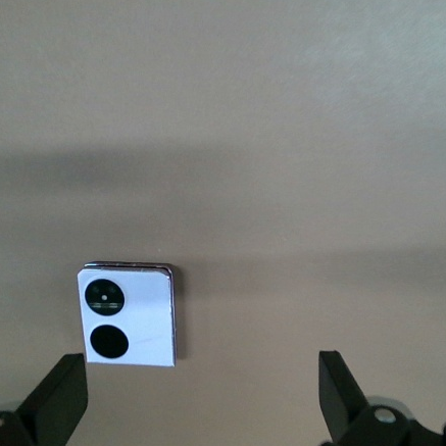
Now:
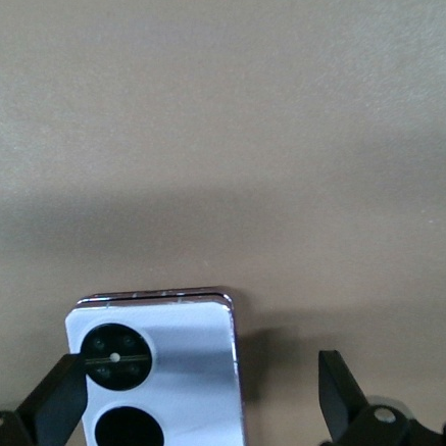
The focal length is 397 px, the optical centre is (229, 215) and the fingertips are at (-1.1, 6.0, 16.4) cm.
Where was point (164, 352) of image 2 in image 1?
[131, 297]
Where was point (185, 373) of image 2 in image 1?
[142, 309]
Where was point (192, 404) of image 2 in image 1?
[145, 327]
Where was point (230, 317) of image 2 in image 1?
[169, 282]
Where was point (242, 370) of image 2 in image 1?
[175, 309]
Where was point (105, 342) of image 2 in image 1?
[99, 288]
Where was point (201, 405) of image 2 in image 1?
[150, 328]
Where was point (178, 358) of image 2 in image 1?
[139, 301]
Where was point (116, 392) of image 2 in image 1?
[104, 316]
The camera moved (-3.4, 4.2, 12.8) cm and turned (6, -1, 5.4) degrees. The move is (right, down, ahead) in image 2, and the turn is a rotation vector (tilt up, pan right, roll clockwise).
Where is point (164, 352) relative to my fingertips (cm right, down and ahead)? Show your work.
In image 1: (131, 297)
Lens distortion: small
With the camera's turn undone = (131, 297) rotated by (-6, 1, -5.4) degrees = (146, 350)
Shift in x = 146 - 164 = -18 px
Pixels from centre = 146 - 229 = -83 px
Depth = (focal length · move right - pixels from centre · move ahead) / shift = (397 · (-3.4) - (-83) · 12.8) / (-18) = (-1349.8 - (-1062.4)) / (-18) = -287.4 / (-18) = 16.0 cm
Right of the camera = (x - centre x) · depth / focal length = (164 - 229) · 16.0 / 397 = -2.6 cm
Down from the camera = (y - centre y) · depth / focal length = (352 - 215) · 16.0 / 397 = 5.5 cm
From the fingertips = (right, down, depth) - fingertips = (-2.6, 5.5, 16.0) - (-1.1, 6.0, 16.4) = (-1.5, -0.5, -0.4) cm
Between the fingers? yes
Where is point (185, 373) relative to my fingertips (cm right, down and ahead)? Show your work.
In image 1: (142, 309)
Lens distortion: small
With the camera's turn undone = (142, 309) rotated by (-6, 1, -5.4) degrees = (158, 362)
Shift in x = 158 - 185 = -27 px
Pixels from centre = 158 - 229 = -71 px
Depth = (focal length · move right - pixels from centre · move ahead) / shift = (397 · (-3.4) - (-71) · 12.8) / (-27) = (-1349.8 - (-908.8)) / (-27) = -441 / (-27) = 16.3 cm
Right of the camera = (x - centre x) · depth / focal length = (185 - 229) · 16.3 / 397 = -1.8 cm
Down from the camera = (y - centre y) · depth / focal length = (373 - 215) · 16.3 / 397 = 6.5 cm
From the fingertips = (right, down, depth) - fingertips = (-1.8, 6.5, 16.3) - (-1.1, 6.0, 16.4) = (-0.7, 0.5, -0.1) cm
Between the fingers? yes
